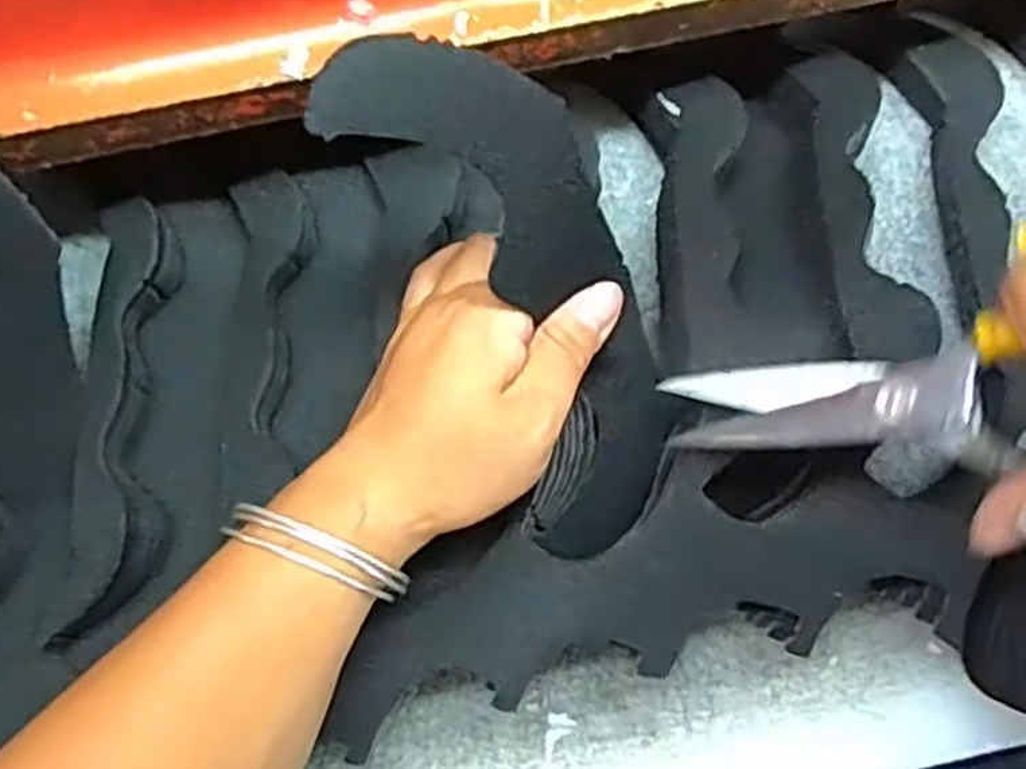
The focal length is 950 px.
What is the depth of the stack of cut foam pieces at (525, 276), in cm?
32.7
